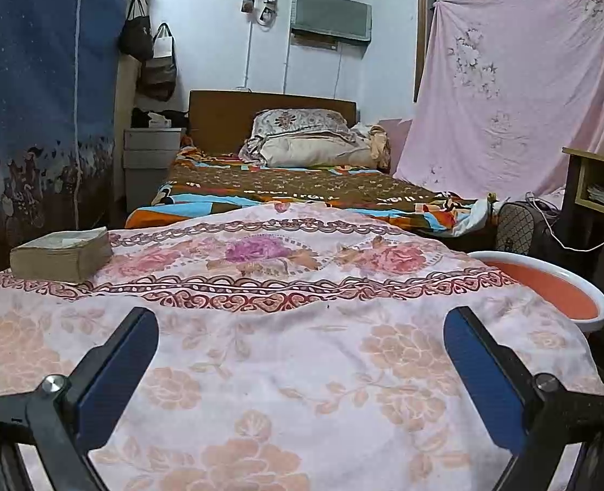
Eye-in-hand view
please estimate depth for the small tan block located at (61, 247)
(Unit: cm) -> The camera is 27.2 centimeters from the small tan block located at (61, 247).
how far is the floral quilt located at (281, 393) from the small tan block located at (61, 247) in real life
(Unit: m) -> Around 0.259 meters.
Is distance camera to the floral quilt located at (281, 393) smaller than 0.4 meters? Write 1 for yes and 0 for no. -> 1
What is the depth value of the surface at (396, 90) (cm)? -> The depth is 223.5 centimeters.
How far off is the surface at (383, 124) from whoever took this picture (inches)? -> Its depth is about 95.9 inches.
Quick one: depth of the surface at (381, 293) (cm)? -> The depth is 29.7 centimeters.
